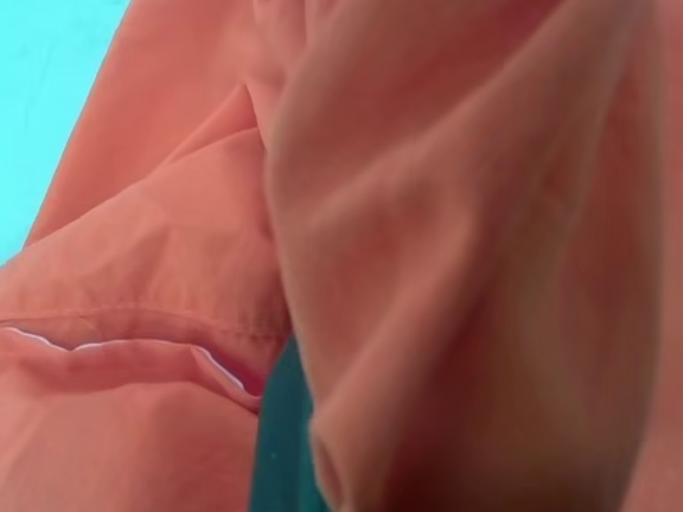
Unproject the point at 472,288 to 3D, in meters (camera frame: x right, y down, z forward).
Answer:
(0.021, 0.005, 0.087)

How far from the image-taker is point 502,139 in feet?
0.299

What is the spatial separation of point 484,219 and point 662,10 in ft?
0.203

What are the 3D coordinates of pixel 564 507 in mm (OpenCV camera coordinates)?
(34, 39, 86)

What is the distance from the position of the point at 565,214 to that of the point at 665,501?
84mm

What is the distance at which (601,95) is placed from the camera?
88 millimetres

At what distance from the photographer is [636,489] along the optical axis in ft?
0.436

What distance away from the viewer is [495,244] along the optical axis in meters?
0.089

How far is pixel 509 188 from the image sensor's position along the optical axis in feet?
0.296

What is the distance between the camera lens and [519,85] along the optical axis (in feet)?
0.299

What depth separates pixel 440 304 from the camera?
0.085 meters

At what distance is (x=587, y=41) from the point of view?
8.4cm

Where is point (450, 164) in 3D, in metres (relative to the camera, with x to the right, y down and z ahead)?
(0.018, -0.016, 0.094)

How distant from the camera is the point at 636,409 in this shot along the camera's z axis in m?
0.103
